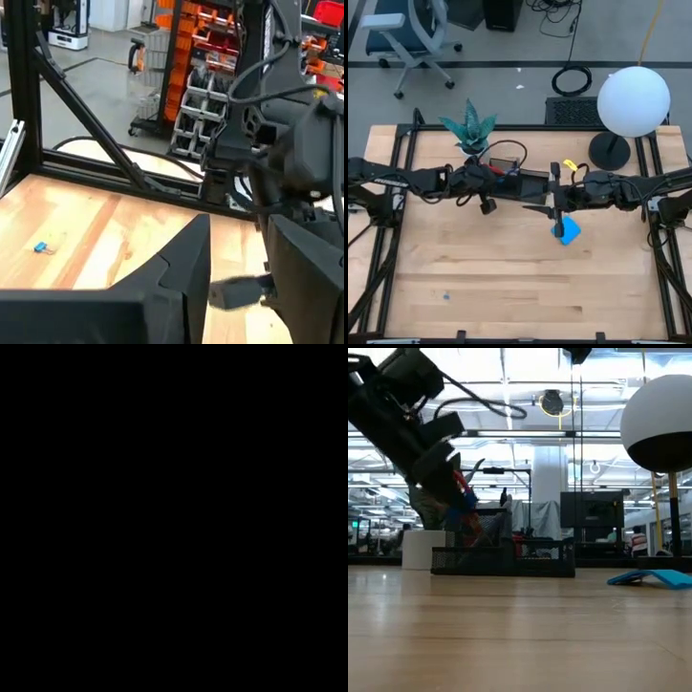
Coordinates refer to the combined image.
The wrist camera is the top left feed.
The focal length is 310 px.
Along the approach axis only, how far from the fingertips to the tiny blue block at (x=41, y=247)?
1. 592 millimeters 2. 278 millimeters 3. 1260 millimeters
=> 2
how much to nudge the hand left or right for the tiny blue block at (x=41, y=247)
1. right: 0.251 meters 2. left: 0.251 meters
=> 2
